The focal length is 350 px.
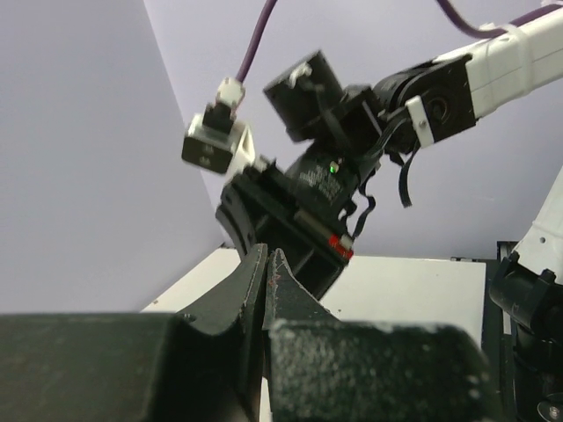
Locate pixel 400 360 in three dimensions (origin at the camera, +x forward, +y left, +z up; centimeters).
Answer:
(3.1, -1.1, -1.3)

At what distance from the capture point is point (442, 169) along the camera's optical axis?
70.0 centimetres

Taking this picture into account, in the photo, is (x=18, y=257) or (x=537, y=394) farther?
(x=18, y=257)

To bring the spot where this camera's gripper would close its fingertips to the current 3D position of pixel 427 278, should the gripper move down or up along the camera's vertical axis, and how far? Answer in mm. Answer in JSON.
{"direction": "down", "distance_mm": 107}

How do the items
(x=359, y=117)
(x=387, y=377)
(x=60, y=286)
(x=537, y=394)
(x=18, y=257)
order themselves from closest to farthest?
(x=387, y=377)
(x=359, y=117)
(x=537, y=394)
(x=18, y=257)
(x=60, y=286)

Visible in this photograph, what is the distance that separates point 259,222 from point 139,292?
71.2 cm

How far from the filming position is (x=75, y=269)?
27.92 inches

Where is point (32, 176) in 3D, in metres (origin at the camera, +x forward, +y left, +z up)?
(0.639, 0.462, 0.072)

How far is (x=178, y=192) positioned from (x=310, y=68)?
2.463ft

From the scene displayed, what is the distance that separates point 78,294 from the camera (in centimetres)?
71.5

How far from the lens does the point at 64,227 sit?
0.69 metres

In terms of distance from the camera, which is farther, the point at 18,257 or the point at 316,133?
the point at 18,257

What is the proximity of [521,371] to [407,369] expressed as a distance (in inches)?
21.36

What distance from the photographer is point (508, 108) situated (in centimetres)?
60.1

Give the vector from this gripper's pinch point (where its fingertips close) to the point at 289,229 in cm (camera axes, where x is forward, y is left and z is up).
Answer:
(8.6, -1.2, 0.7)

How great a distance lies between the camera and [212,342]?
42mm

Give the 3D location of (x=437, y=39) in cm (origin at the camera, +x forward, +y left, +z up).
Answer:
(60.7, -28.0, 31.2)

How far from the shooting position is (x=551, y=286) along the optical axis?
0.37 meters

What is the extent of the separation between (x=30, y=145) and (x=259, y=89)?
482 mm

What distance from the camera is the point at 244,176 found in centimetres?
24.6

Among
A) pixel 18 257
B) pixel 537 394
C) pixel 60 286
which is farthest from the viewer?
pixel 60 286

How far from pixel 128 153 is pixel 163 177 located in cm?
11.5

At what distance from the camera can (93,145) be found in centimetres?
73.9

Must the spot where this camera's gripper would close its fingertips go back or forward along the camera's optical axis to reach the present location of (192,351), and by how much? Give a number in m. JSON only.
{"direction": "back", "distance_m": 0.107}

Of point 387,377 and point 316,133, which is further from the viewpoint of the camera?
point 316,133

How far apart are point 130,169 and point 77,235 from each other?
0.20 m

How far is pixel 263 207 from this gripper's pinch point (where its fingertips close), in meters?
0.09
